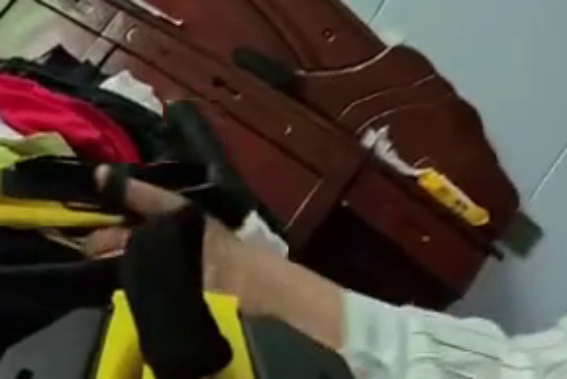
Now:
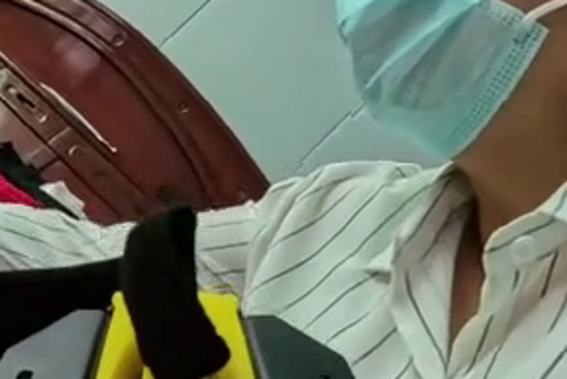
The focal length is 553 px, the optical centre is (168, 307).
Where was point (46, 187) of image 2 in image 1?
[107, 83]
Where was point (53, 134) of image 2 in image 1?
[106, 24]
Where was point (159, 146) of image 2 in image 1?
[226, 5]
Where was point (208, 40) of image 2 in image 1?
out of view
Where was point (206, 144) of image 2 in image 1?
out of view
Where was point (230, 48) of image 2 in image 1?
out of view
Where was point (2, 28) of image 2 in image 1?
out of view
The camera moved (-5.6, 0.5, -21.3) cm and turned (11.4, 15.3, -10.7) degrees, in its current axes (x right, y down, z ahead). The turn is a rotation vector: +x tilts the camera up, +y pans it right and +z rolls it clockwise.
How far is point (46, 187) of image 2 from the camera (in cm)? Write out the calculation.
In image 1: (107, 83)
Lens distortion: too large to triangulate
Depth: about 147.1 cm
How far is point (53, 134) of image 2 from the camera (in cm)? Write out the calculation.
In image 1: (106, 24)
Lens distortion: too large to triangulate
Depth: about 161.8 cm
